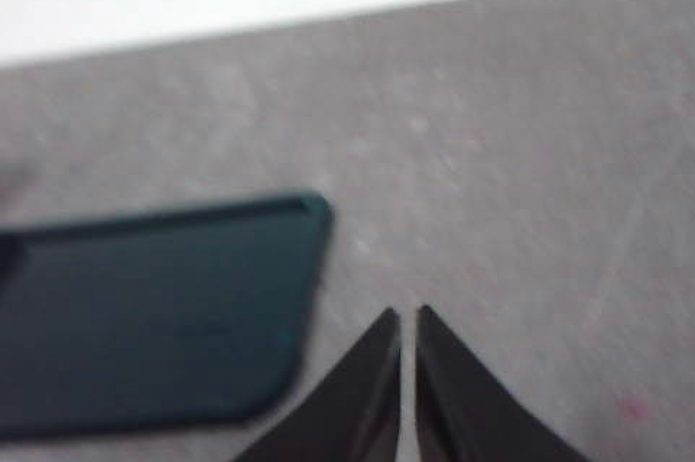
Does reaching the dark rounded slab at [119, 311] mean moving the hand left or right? left
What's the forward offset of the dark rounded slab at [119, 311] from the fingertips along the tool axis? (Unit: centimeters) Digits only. 19
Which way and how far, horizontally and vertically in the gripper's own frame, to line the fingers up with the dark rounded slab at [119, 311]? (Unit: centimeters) 15 left / 12 down
